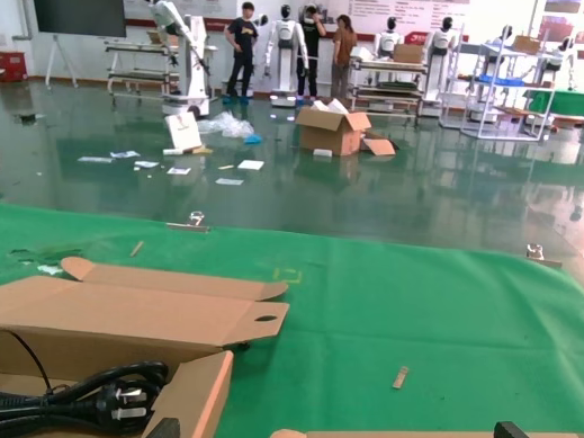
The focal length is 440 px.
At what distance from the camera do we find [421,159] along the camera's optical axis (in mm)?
4119

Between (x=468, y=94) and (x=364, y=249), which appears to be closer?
(x=364, y=249)

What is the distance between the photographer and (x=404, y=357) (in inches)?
18.46

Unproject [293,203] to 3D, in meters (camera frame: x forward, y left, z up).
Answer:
(3.048, -0.010, 0.105)

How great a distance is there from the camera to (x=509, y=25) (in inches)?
203.89

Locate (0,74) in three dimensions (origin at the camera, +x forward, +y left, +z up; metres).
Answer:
(5.754, 3.663, 1.806)

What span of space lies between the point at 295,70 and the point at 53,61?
124.19 inches

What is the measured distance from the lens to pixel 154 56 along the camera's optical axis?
5612 millimetres

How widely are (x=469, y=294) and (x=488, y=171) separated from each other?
11.978 ft

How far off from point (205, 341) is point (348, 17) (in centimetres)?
563.1

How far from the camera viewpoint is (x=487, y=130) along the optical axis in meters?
5.03

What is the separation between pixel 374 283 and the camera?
0.61 meters

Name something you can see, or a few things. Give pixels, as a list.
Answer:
- cord (72, 404)

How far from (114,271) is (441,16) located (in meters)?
5.81

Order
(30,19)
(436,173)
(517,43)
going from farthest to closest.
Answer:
(30,19) > (517,43) > (436,173)

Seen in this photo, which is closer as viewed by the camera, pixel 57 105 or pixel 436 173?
pixel 436 173

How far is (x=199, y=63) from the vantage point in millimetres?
4873

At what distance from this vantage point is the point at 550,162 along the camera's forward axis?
420.1 cm
